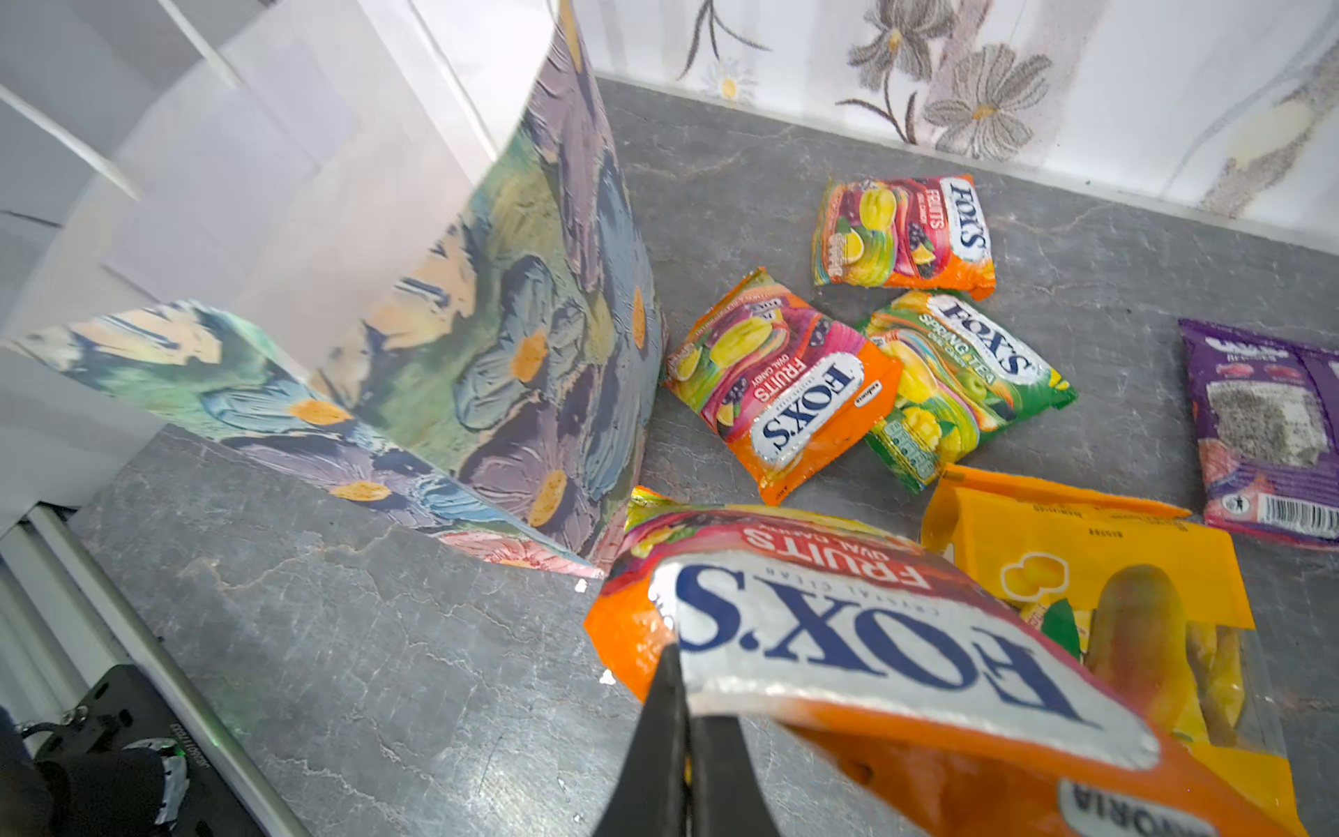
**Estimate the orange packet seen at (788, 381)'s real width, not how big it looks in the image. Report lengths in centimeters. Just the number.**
15

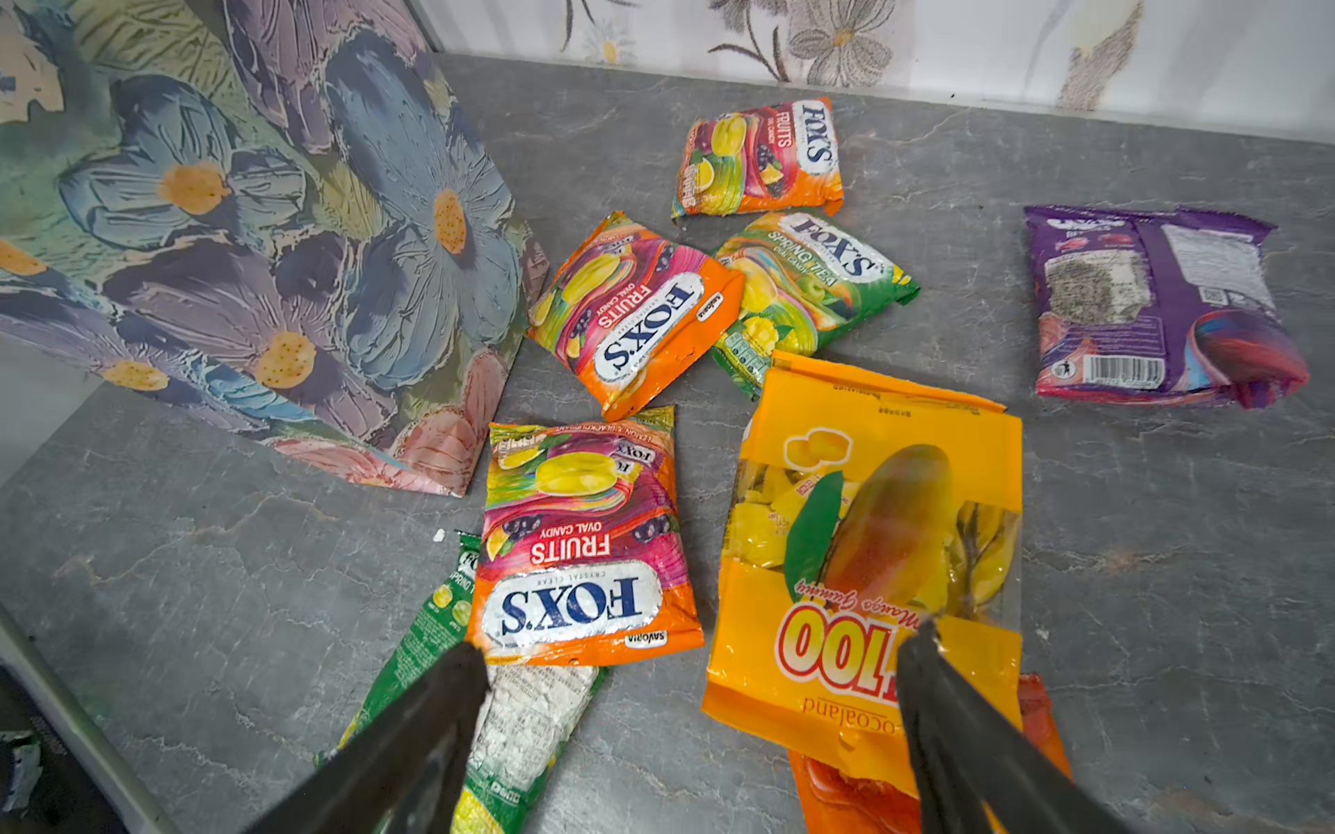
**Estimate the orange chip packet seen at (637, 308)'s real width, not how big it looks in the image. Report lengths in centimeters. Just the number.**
12

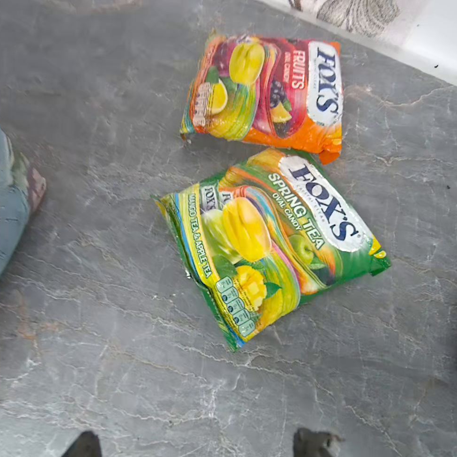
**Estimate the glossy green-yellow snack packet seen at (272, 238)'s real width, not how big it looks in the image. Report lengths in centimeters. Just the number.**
14

